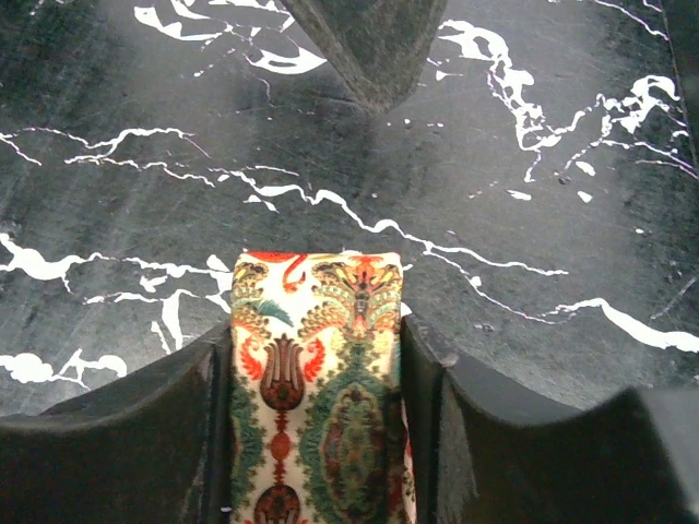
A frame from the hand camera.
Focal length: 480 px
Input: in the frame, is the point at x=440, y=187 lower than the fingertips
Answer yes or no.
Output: no
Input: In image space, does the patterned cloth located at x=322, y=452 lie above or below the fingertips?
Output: below
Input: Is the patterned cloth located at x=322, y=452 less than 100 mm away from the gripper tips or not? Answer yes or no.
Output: yes
